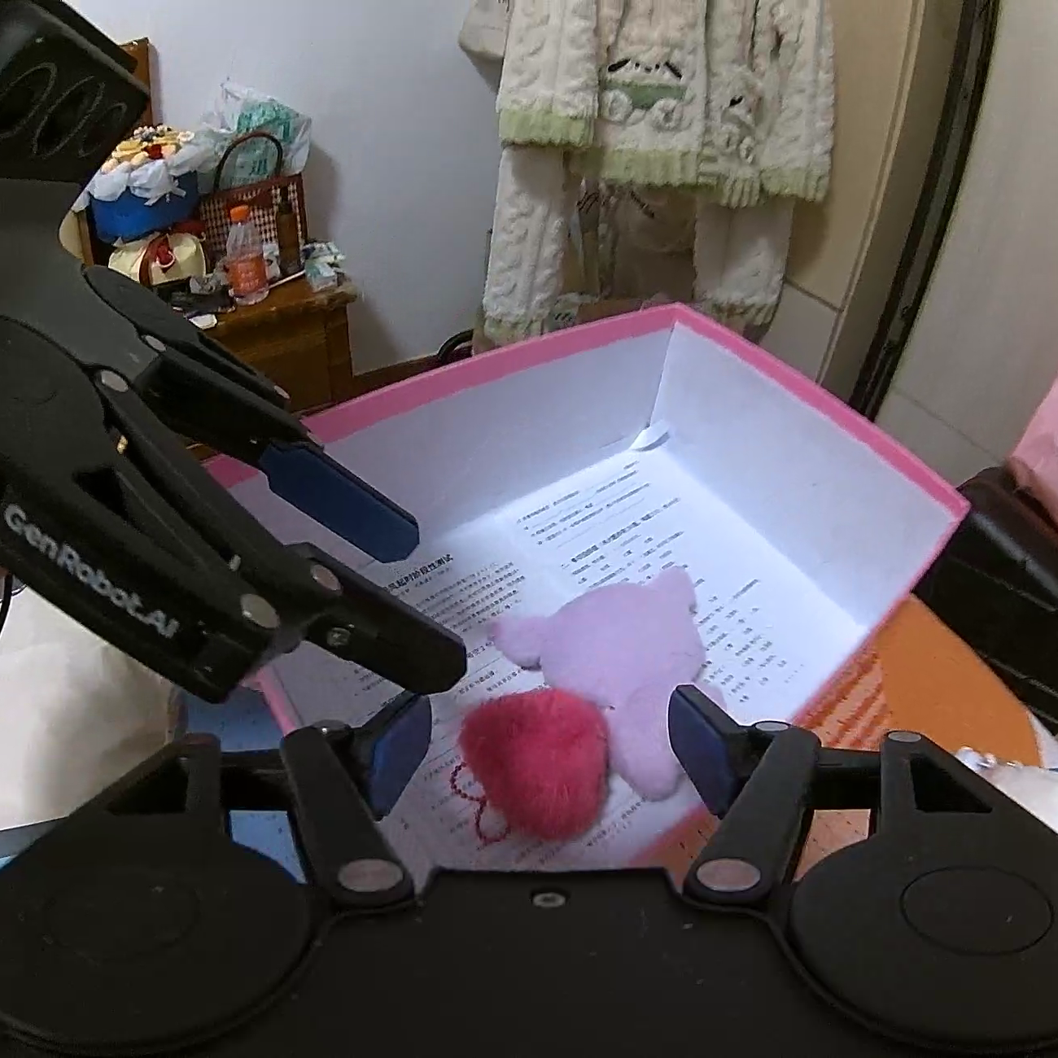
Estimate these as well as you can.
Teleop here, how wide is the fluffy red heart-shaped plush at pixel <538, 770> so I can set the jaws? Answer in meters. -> 0.058 m
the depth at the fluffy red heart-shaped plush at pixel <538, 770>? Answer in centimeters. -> 21.8 cm
